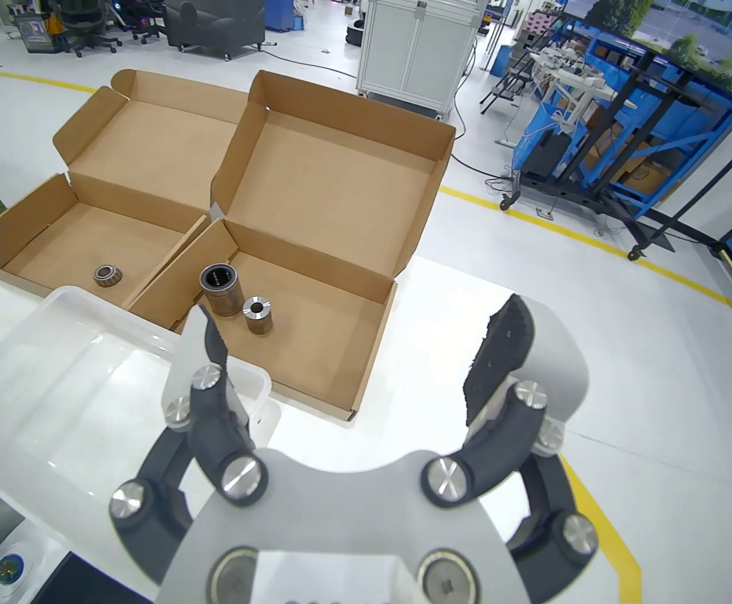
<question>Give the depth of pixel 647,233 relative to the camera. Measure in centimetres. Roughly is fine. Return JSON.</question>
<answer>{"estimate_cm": 181}</answer>
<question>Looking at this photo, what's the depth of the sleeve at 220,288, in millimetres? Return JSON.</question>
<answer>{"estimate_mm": 376}</answer>
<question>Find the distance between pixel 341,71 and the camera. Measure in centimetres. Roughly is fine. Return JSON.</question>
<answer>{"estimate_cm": 278}</answer>
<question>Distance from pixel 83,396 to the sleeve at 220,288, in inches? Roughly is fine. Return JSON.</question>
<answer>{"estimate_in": 9}</answer>
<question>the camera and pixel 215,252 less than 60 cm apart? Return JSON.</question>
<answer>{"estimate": true}</answer>
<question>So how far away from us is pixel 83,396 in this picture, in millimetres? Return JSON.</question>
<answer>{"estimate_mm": 333}</answer>
